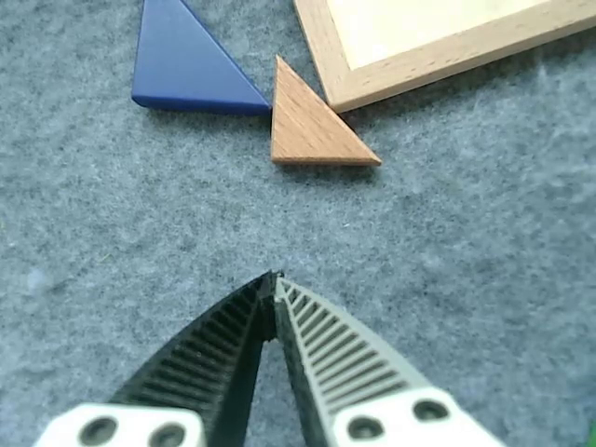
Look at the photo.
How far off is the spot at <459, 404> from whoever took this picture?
The spot at <459, 404> sits about 13 centimeters away.
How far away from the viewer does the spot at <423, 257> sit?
About 13 centimeters.
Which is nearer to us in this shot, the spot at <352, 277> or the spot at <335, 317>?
The spot at <335, 317>, I think.
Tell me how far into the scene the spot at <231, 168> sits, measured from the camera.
It's 14 centimeters away.
